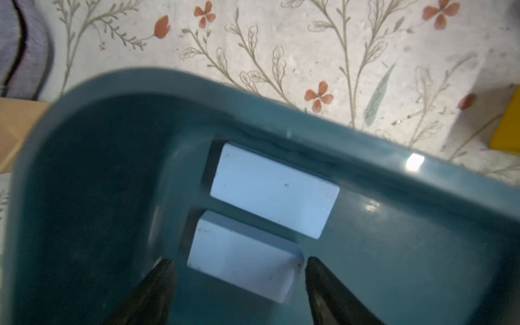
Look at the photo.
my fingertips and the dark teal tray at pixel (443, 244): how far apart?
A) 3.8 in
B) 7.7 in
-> A)
